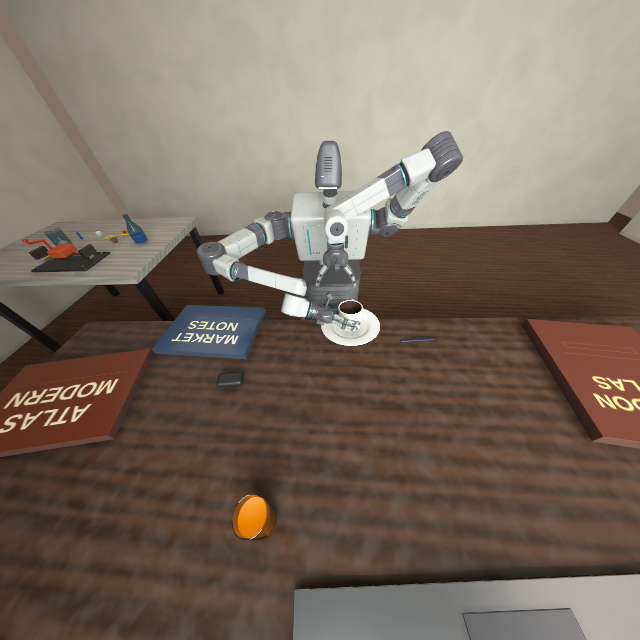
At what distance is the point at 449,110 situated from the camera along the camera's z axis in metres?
2.415

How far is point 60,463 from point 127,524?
0.319 meters

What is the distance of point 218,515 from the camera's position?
0.570 meters

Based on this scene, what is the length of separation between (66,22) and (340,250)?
3.717 metres

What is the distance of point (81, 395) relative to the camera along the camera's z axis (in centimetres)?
79.2

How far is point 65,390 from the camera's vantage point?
809mm

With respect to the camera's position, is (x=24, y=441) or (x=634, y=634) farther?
(x=24, y=441)

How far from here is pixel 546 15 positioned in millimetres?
1967

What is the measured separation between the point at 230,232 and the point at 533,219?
14.356ft

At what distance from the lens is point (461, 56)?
214.8 cm

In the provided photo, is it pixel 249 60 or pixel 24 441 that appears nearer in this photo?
pixel 24 441

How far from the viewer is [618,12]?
194.4cm

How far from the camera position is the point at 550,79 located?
223.1 cm

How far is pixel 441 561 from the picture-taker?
497mm

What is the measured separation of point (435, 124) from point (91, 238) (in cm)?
347.5

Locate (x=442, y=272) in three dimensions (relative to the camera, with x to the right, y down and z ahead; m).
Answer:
(1.363, -0.528, 2.515)

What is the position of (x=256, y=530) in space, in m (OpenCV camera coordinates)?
(-0.136, 0.449, 0.483)

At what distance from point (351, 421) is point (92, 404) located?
2.864ft

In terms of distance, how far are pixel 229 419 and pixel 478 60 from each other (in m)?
3.631

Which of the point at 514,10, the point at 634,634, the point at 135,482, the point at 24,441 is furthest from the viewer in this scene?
the point at 514,10

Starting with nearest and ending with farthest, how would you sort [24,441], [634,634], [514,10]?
[634,634] < [24,441] < [514,10]

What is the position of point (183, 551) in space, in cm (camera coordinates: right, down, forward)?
(-31.9, 54.0, 52.8)
